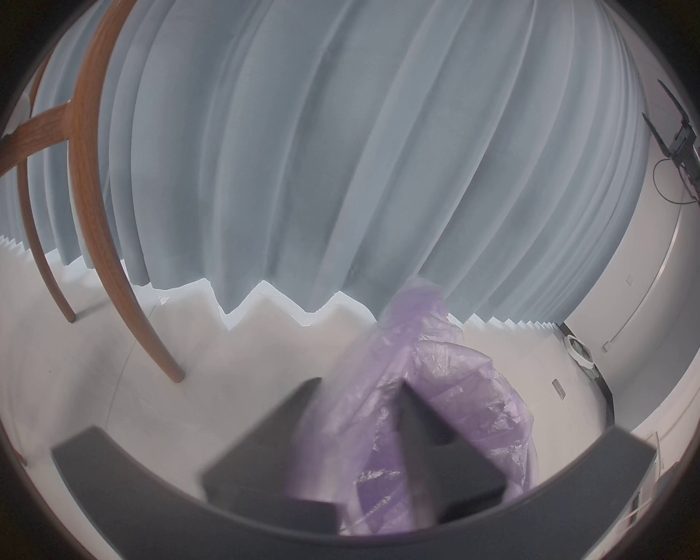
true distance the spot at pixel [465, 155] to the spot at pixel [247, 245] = 45.2 centimeters
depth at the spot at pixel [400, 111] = 23.8 centimeters
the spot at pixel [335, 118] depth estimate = 24.6 centimeters
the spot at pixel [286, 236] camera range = 38.6 centimeters
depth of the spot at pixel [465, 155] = 28.0 centimeters
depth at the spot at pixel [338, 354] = 42.4 centimeters
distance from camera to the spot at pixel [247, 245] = 33.4 centimeters
